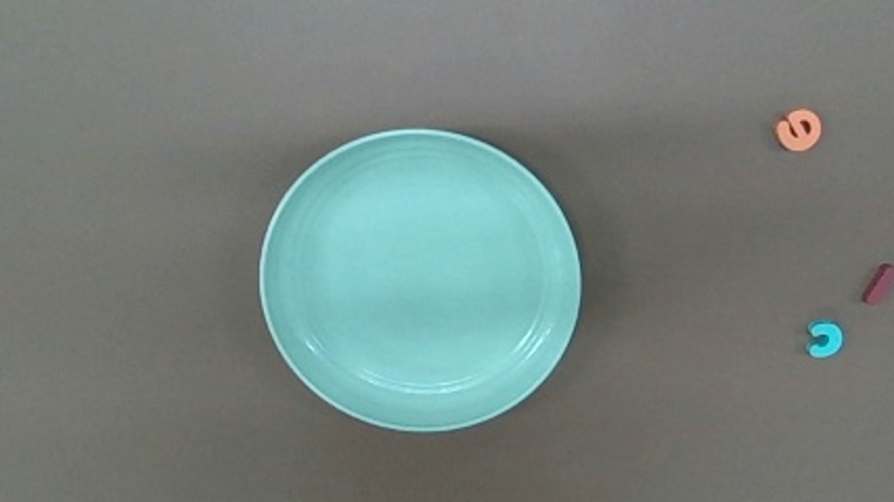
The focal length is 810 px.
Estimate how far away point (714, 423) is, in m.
0.562
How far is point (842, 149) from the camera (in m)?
0.505
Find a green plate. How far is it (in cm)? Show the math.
Pixel: (417, 272)
Edges: (260, 280), (580, 280)
Size in the image = 580 − 260 = 320 px
True size ≈ 19.7 cm
Depth = focal length × true size / size in the image = 810 × 19.7 / 320 = 49.9 cm
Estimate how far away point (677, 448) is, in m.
0.567
